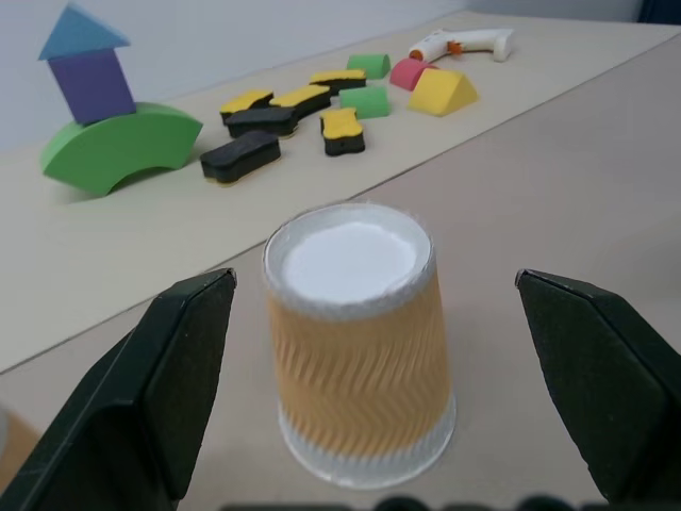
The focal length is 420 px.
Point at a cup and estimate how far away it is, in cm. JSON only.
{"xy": [356, 341], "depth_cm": 11.9}
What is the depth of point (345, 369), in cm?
12.5
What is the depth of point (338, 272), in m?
0.12
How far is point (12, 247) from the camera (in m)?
0.31
